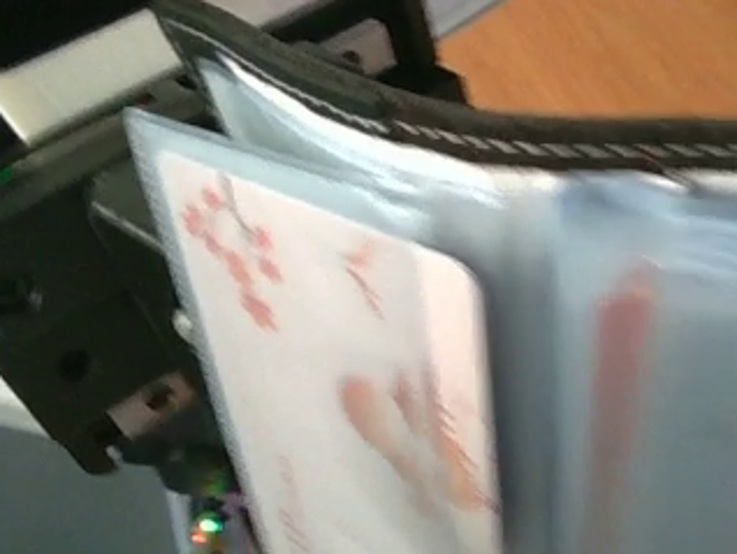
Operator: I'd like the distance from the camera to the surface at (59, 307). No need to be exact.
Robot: In this image, the depth of the surface at (59, 307) is roughly 16 centimeters.
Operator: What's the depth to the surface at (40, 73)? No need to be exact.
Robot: The depth of the surface at (40, 73) is 16 centimeters.
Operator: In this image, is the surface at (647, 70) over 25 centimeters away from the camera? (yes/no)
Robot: Yes
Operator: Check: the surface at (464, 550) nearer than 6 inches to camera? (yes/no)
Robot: Yes
